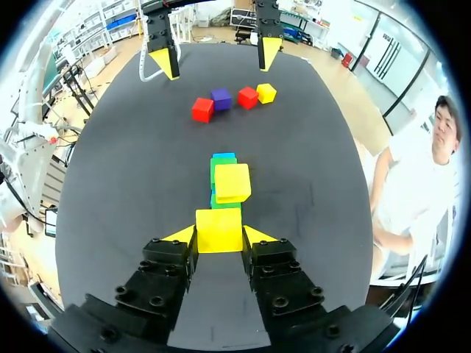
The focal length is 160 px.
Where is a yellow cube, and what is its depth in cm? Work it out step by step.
Location: (231, 176)
Edges: (232, 164), (232, 202)
Apparent span = 202 − 164 = 38 px
Real span ≈ 3.4 cm
Distance from the camera = focal length × real span ÷ apparent span = 160 × 3.4 ÷ 38 = 14.3 cm
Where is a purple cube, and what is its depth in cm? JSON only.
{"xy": [221, 97], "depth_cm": 25.7}
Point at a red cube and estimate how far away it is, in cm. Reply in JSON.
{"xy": [247, 97], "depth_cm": 26.4}
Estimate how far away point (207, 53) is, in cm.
38.2
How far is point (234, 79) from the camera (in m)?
0.327
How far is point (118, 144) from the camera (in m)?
0.240
